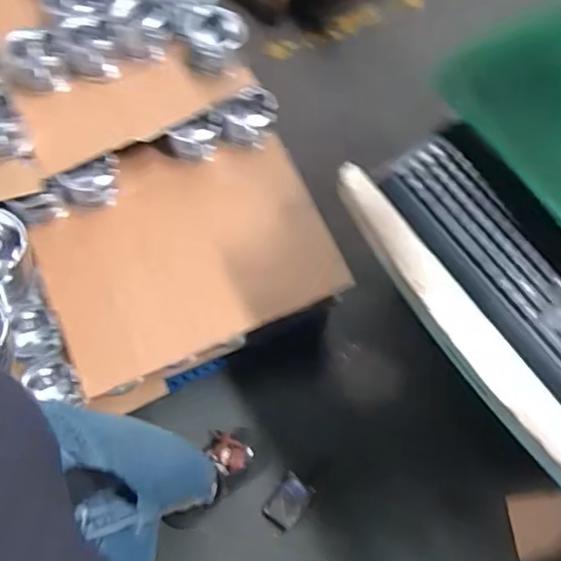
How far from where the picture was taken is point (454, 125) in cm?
89.5

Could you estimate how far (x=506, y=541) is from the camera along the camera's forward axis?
1347 mm

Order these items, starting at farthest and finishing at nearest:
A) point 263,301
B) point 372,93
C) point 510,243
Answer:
1. point 372,93
2. point 263,301
3. point 510,243

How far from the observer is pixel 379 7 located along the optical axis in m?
1.997

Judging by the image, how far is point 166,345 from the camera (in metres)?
1.249

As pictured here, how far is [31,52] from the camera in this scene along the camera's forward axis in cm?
126.3

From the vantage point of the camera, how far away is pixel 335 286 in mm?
1247

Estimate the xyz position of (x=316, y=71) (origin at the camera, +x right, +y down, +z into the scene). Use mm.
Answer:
(111, -648, 1834)

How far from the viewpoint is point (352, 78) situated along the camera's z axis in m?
1.803

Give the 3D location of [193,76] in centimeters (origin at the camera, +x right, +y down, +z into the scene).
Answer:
(-19.7, -46.3, 134.7)

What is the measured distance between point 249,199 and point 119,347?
1.406 ft

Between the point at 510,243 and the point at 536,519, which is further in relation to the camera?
the point at 536,519

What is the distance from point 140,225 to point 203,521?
0.699 metres

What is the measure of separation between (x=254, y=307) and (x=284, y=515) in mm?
481

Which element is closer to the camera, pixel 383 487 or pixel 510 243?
pixel 510 243

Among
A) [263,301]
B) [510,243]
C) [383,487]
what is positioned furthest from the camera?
[383,487]

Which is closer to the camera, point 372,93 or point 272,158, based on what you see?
point 272,158

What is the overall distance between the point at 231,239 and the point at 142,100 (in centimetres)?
38.1

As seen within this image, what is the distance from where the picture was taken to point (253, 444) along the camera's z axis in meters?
1.416

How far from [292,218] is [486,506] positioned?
828 mm

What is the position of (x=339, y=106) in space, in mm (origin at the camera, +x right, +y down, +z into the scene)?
(182, -532, 1813)

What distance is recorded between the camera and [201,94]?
1357mm

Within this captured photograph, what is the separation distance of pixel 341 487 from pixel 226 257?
65.9 cm
